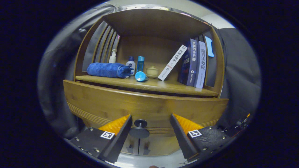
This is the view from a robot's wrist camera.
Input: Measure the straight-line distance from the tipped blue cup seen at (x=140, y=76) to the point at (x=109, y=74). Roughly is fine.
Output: 5 in
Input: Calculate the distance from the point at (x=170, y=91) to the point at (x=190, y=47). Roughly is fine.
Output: 11 in
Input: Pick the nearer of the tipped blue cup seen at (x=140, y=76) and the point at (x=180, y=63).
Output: the tipped blue cup seen at (x=140, y=76)
